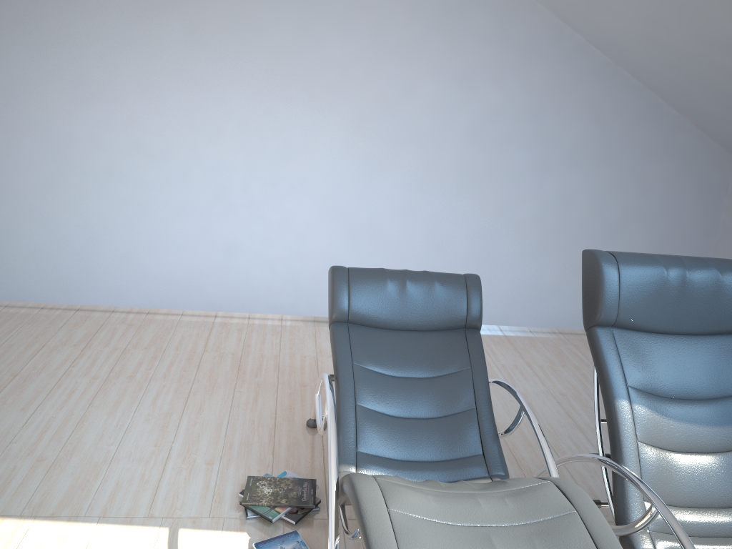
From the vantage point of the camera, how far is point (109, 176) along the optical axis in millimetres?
4427

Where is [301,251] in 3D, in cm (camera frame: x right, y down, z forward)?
(-48, -17, 473)

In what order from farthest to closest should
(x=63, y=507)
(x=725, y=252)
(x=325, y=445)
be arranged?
(x=725, y=252)
(x=325, y=445)
(x=63, y=507)

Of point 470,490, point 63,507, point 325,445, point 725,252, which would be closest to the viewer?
point 470,490

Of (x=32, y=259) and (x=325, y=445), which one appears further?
(x=32, y=259)

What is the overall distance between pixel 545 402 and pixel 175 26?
341 cm

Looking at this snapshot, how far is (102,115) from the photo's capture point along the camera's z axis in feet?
14.1

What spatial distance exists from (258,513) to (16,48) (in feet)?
11.2

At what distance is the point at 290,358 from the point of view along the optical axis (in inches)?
166

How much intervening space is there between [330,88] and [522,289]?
2.13 metres

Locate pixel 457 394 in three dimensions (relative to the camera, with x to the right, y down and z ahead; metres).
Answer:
(0.39, 0.52, 2.74)

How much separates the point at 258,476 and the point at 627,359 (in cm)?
166

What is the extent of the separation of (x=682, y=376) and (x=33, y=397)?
320 centimetres

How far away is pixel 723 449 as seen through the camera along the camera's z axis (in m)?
2.37

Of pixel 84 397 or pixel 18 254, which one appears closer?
pixel 84 397

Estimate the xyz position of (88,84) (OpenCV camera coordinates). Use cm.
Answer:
(-186, -127, 424)

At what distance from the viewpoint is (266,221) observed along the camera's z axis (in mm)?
4639

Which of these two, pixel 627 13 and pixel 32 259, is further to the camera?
pixel 32 259

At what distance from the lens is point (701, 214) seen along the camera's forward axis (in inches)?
196

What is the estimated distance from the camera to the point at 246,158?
4.49 metres

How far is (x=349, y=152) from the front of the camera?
4.55 meters

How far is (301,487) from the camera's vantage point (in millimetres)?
2811

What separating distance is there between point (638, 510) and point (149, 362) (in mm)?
2918
